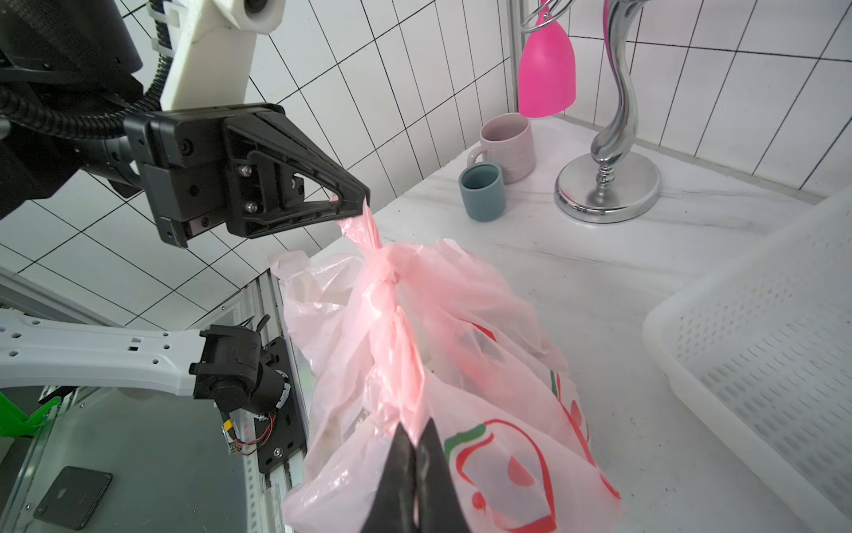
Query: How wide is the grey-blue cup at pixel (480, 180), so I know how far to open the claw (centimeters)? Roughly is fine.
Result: 7 centimetres
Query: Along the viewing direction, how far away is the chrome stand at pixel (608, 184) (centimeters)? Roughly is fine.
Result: 48 centimetres
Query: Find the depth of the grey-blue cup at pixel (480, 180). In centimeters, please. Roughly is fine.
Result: 55 centimetres
